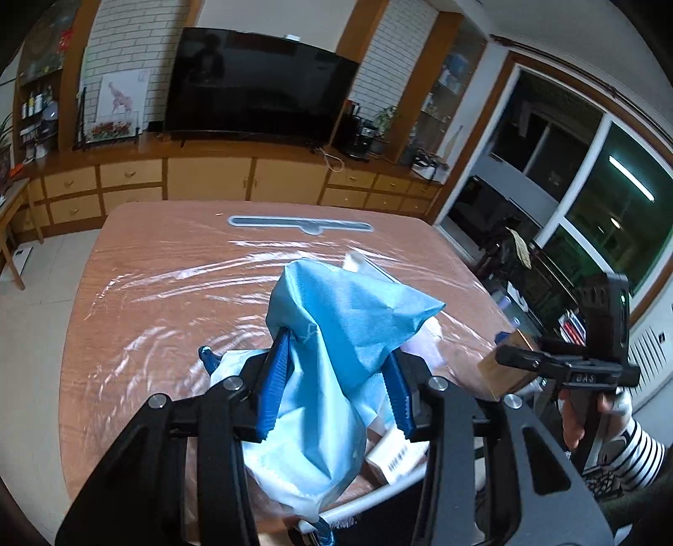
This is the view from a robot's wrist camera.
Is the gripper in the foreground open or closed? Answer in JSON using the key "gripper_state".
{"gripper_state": "open"}
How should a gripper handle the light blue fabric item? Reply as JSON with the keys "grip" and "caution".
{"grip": "pinch a gathered fold of the fabric between the fingers", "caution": "lift slowly so the loose cloth does not snag on nearby items"}
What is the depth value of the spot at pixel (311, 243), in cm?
The depth is 40.1 centimetres.
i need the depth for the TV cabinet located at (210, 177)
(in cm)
Close to 141.1 centimetres.
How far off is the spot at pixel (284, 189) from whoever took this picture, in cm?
175.4 centimetres.
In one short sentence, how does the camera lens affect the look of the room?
The wide-angle lens bends straight lines and darkens the corners of the image.
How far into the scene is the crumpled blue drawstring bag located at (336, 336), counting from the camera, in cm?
Roughly 10.0 centimetres.
